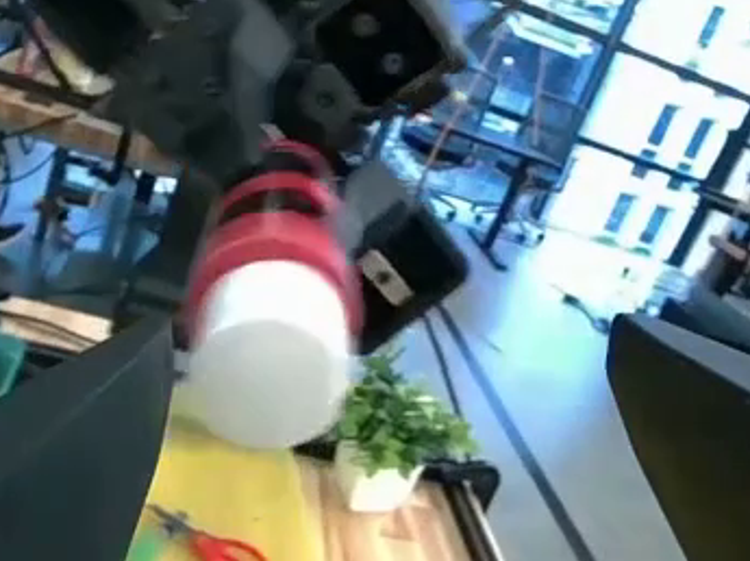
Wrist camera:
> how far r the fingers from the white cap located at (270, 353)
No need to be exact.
2 cm
